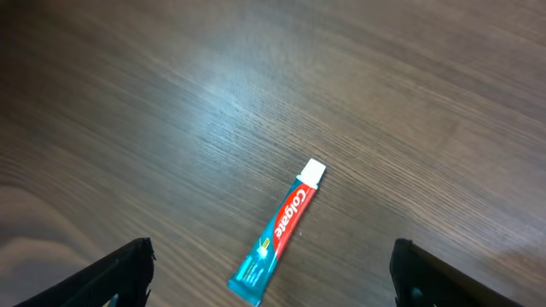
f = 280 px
**Question:** In the wrist camera's image, what's the vertical gap between the toothpaste and the gripper's pointing direction?
**Answer:** A correction of 14.4 centimeters down.

**Question:** Quick check: fingertips to the toothpaste, along the approach axis, how far?
**Answer:** 10.6 centimeters or so.

**Question:** Tell me whether the toothpaste sits left of the fingers. Return a boolean.
**Answer:** true

